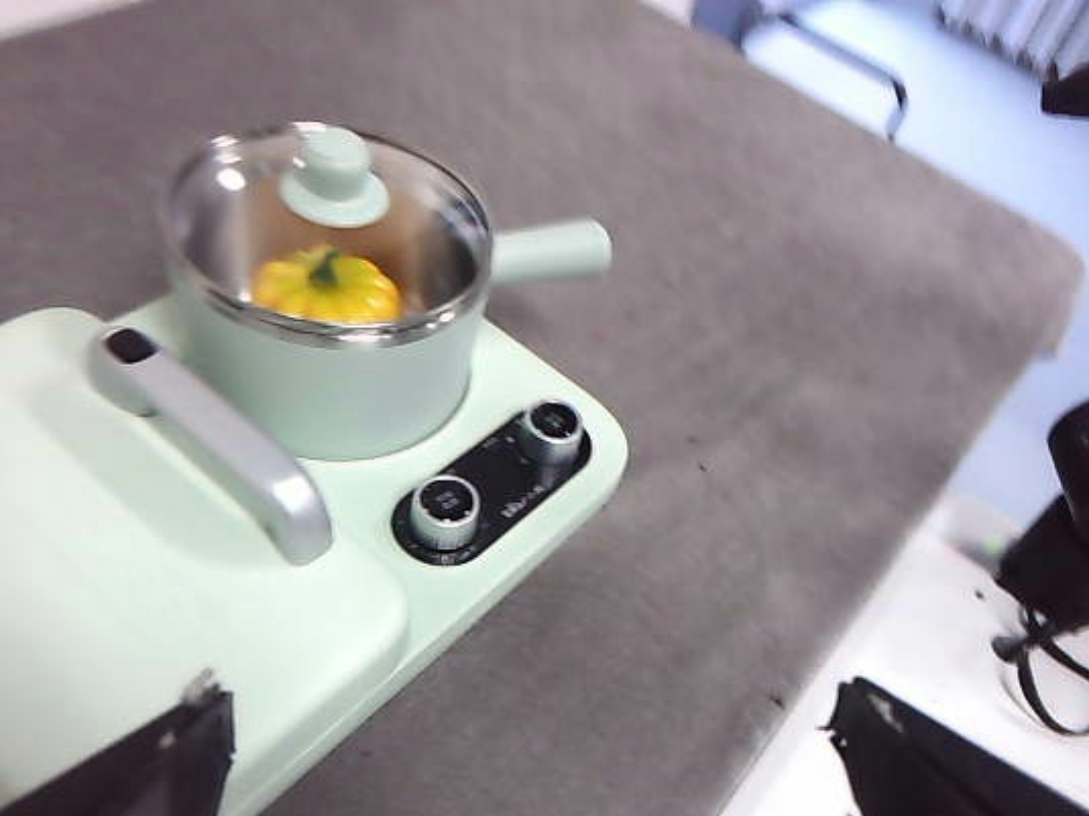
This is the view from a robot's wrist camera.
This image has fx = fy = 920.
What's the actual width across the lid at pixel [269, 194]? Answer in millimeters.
The real width of the lid at pixel [269, 194] is roughly 101 mm.
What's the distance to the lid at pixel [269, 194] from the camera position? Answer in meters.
Measured from the camera, the lid at pixel [269, 194] is 0.453 m away.
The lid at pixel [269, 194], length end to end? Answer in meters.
The longest measurement of the lid at pixel [269, 194] is around 0.154 m.
